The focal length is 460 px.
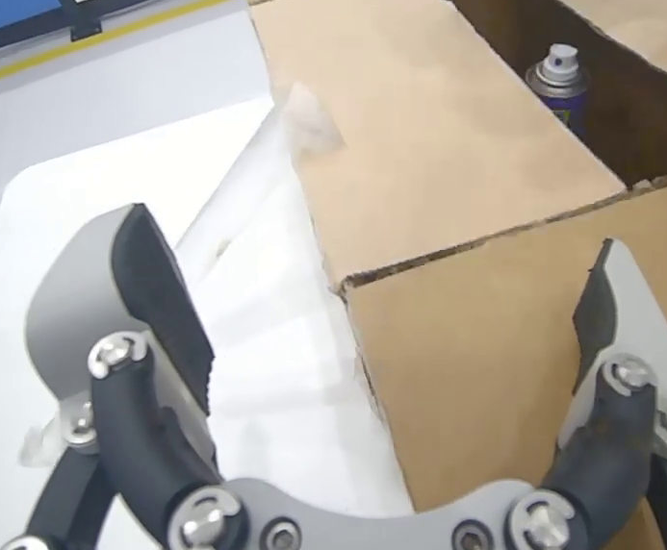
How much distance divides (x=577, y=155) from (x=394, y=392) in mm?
116

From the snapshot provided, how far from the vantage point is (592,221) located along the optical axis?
0.153 meters

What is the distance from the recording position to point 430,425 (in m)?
0.131

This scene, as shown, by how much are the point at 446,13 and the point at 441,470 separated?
0.771 ft

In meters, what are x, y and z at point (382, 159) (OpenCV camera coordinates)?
(0.021, -0.049, 0.190)

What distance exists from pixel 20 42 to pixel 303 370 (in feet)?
8.335

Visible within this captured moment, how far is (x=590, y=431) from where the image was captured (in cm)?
7.8

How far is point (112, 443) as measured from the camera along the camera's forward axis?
0.073m

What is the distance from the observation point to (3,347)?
38.1 centimetres

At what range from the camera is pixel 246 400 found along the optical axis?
32.0 centimetres

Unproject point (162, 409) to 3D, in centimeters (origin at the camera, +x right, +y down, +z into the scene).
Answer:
(-2.8, 2.2, 8.1)

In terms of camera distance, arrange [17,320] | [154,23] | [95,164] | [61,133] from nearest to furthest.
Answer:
[17,320] → [95,164] → [61,133] → [154,23]

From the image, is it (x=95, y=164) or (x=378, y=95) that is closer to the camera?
(x=378, y=95)

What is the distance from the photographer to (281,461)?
0.295 metres

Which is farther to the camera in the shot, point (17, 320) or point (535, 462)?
point (17, 320)

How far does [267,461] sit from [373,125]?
0.696 ft

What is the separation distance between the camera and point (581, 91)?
285 mm

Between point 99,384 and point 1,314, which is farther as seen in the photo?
point 1,314

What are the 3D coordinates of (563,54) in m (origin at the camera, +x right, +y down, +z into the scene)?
(0.153, -0.146, 0.278)

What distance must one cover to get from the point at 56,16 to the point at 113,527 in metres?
2.395

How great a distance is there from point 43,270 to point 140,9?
218.8cm

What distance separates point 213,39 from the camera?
181.3cm

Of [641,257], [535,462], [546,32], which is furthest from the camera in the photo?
[546,32]
